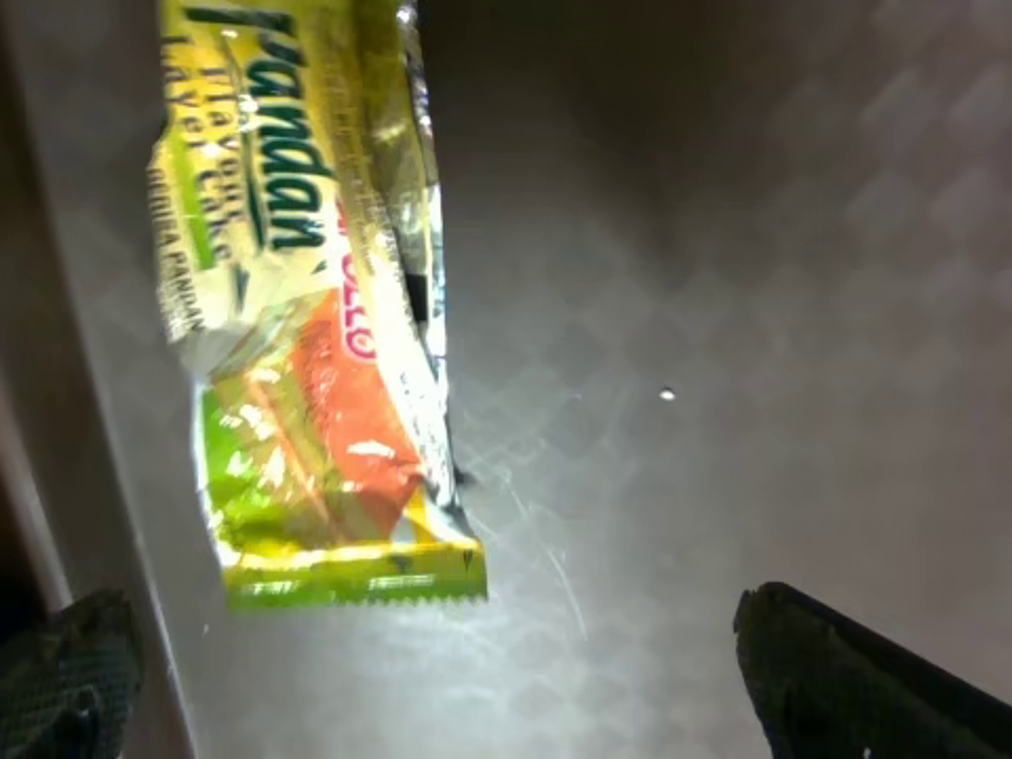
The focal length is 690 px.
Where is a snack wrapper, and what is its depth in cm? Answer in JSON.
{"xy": [292, 169], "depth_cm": 12.0}
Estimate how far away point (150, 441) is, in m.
0.149
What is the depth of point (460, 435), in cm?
15.2
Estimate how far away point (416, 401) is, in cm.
13.8
